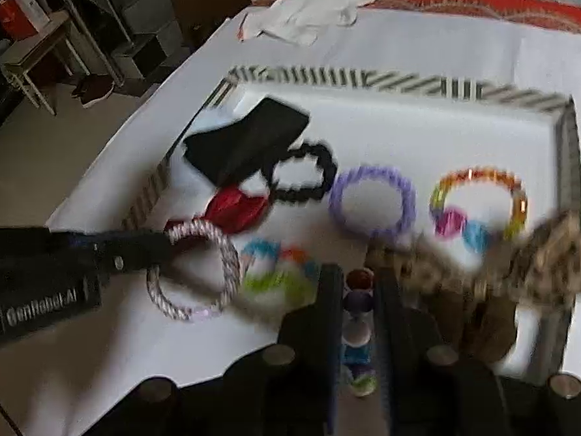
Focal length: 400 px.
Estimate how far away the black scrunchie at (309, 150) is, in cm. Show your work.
Physical size ≈ 5.9 cm
Edge pixels: (269, 188), (334, 163)
Size in the image = √((334 - 269)² + (188 - 163)²) = 70 px
Distance = focal length × physical size / size in the image = 400 × 5.9 / 70 = 33.7 cm
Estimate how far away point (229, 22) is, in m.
0.554
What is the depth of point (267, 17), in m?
0.509
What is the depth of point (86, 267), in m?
0.128
